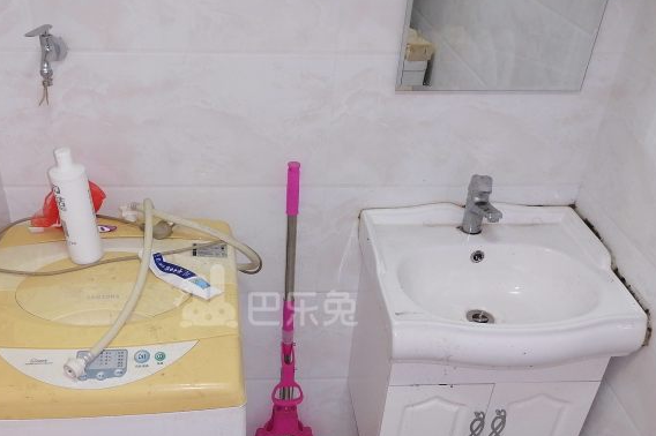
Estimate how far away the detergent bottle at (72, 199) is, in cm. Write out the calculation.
Edges: (60, 147), (91, 264)
Physical size ≈ 23.5 cm
Size in pixels = √((91 − 60)² + (264 − 147)²) = 121 px
Focal length ≈ 690 px
Depth = focal length × physical size / size in pixels = 690 × 23.5 / 121 = 134.0 cm
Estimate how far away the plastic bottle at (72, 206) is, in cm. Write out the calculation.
Edges: (60, 147), (91, 264)
Physical size ≈ 23.5 cm
Size in pixels = √((91 − 60)² + (264 − 147)²) = 121 px
Depth = focal length × physical size / size in pixels = 690 × 23.5 / 121 = 134.0 cm
